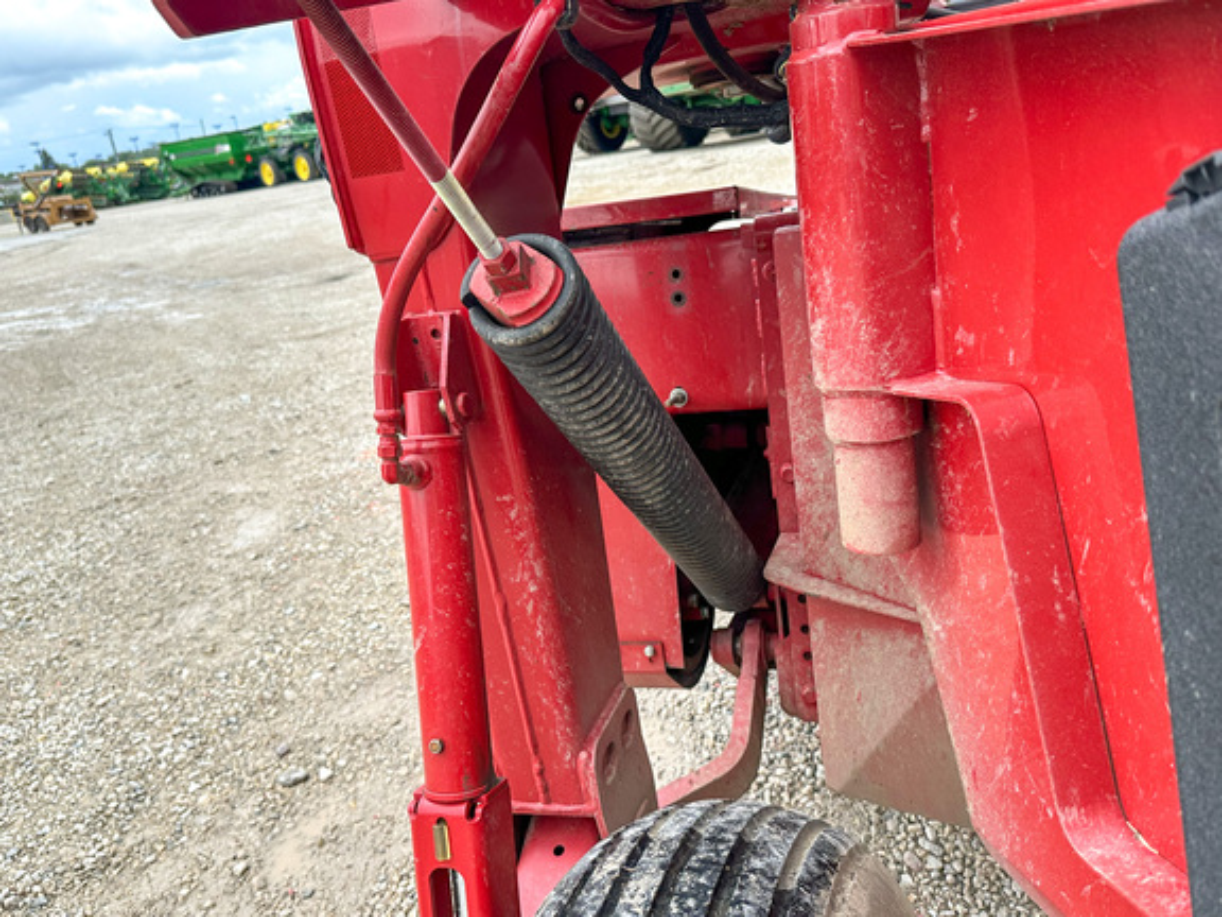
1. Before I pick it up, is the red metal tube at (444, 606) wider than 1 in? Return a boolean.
true
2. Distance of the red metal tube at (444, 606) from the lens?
161.6 cm
